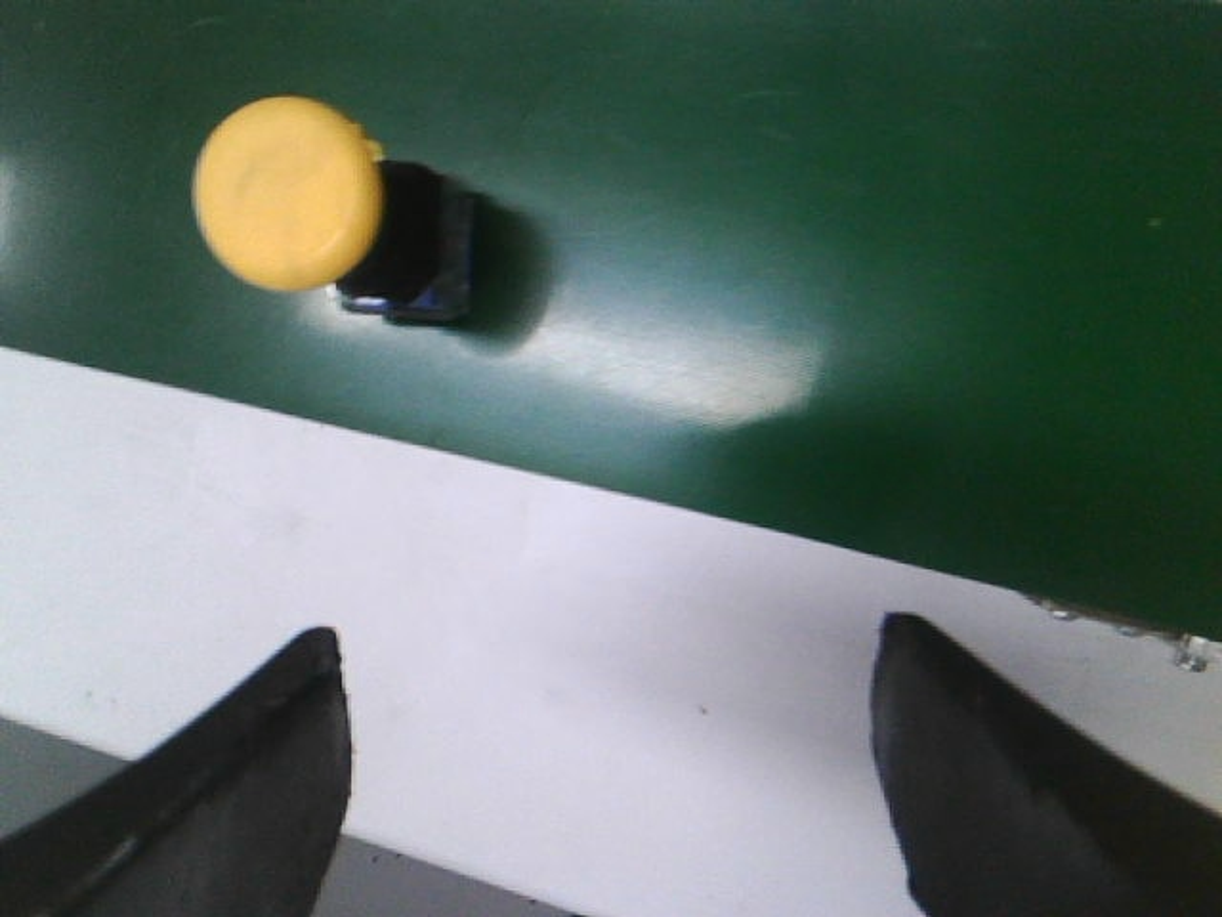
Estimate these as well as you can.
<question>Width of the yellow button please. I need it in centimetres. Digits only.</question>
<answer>3.6</answer>
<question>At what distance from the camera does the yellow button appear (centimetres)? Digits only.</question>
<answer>17.5</answer>
